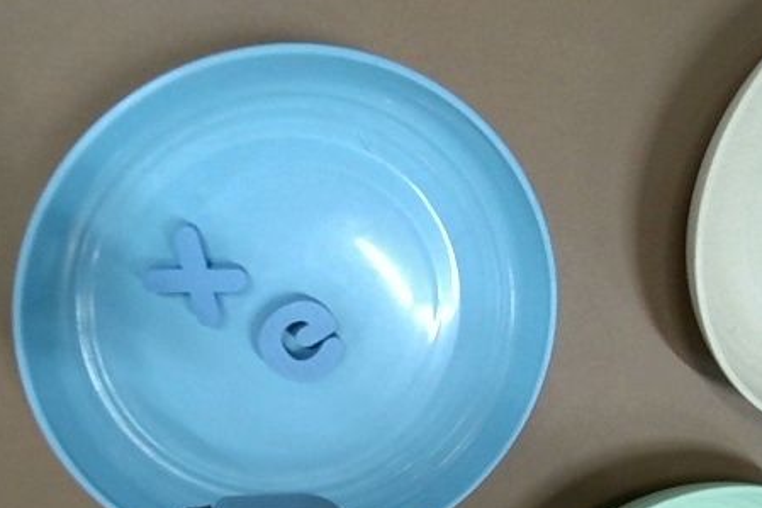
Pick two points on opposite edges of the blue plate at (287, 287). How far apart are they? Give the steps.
Actual span ≈ 19.3 cm
Opposite edges: (16, 292), (555, 292)
Span in pixels = 555 − 16 = 539 px
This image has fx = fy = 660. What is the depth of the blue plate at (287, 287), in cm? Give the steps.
Distance = focal length × actual span ÷ span in pixels = 660 × 19.3 ÷ 539 = 23.6 cm
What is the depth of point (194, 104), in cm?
21.9
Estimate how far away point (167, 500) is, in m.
0.259
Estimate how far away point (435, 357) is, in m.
0.271
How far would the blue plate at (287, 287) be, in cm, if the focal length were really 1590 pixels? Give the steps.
Distance = focal length × actual span ÷ span in pixels = 1590 × 19.3 ÷ 539 = 56.9 cm
